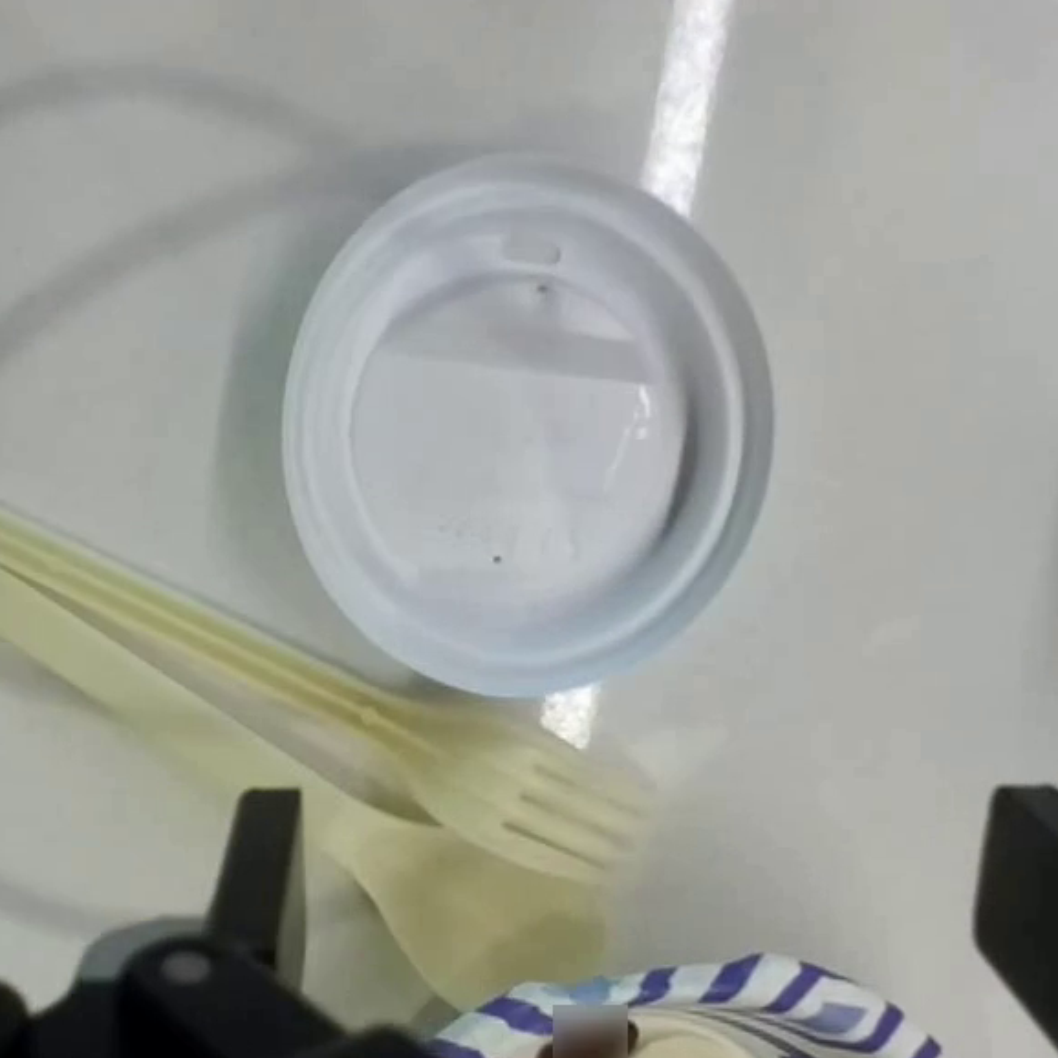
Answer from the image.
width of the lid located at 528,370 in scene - 96mm
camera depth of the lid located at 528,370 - 258mm
